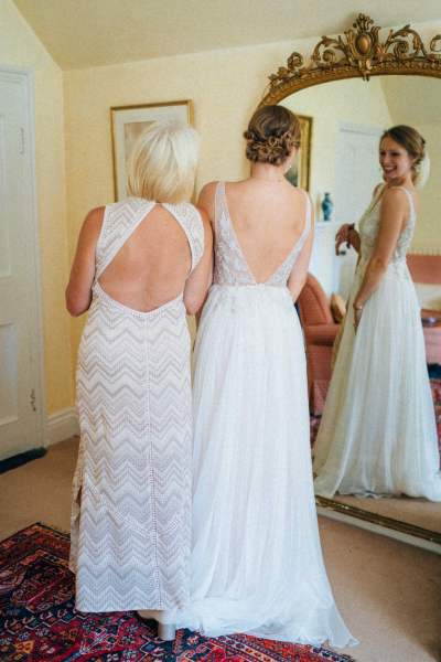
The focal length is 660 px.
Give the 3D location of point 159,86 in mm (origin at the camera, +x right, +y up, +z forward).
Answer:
(-297, 1187, 3188)

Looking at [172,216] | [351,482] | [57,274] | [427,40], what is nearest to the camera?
[172,216]

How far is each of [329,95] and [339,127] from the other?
0.44 feet

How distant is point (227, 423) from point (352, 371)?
82 cm

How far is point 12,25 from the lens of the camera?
321 cm

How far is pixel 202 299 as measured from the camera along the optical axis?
81.6 inches

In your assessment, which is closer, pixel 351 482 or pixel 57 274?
pixel 351 482

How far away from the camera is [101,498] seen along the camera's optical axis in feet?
6.57

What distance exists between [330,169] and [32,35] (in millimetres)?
1727

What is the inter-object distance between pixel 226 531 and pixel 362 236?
1.29 m

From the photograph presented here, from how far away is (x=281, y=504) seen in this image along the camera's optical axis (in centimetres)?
214

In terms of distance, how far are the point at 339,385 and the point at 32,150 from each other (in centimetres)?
196

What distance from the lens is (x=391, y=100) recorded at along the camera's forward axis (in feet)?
8.06

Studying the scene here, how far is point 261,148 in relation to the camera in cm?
202

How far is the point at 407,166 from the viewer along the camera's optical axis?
8.22 feet

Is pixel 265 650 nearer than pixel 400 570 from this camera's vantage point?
Yes

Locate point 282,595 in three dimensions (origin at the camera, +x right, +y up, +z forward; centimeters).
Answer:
(21, -87, 216)

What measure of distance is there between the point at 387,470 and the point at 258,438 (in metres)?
0.89

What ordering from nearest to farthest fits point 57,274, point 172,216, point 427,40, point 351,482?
1. point 172,216
2. point 427,40
3. point 351,482
4. point 57,274

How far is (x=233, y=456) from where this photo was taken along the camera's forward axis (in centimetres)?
212

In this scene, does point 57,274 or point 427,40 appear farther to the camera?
point 57,274

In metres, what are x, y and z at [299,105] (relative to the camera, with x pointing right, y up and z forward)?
(0.33, 0.94, 2.74)

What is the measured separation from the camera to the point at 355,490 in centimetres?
286
